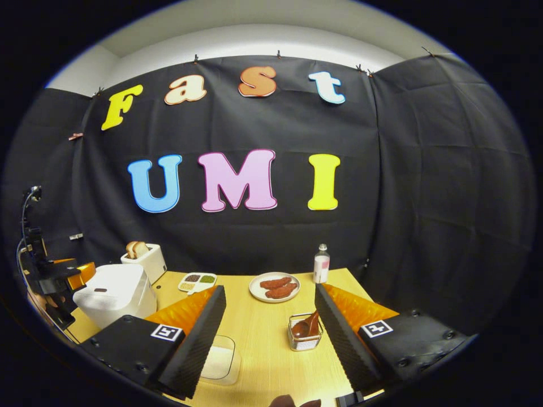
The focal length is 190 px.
1. What's the camera's distance to pixel (357,236)? A rough figure will do. Use a full sentence.
The distance between the lens and pixel (357,236) is 913 mm.
2. What's the camera's distance to pixel (388,216)? A rough figure will do. Use a full sentence.
The distance between the lens and pixel (388,216) is 832 mm.
3. What's the camera's distance to pixel (392,104)? A rough figure will do. Use a full sentence.
The distance between the lens and pixel (392,104) is 725 mm.
4. What's the camera's distance to pixel (270,258)? A rough figure will do. Use a full sentence.
The distance between the lens and pixel (270,258) is 873 mm.
5. What's the camera's distance to pixel (339,128)? A rough figure will do. Use a full sentence.
The distance between the lens and pixel (339,128) is 850 mm.
6. What's the camera's distance to pixel (239,148)? A rough figure will do. Use a full sentence.
The distance between the lens and pixel (239,148) is 798 mm.
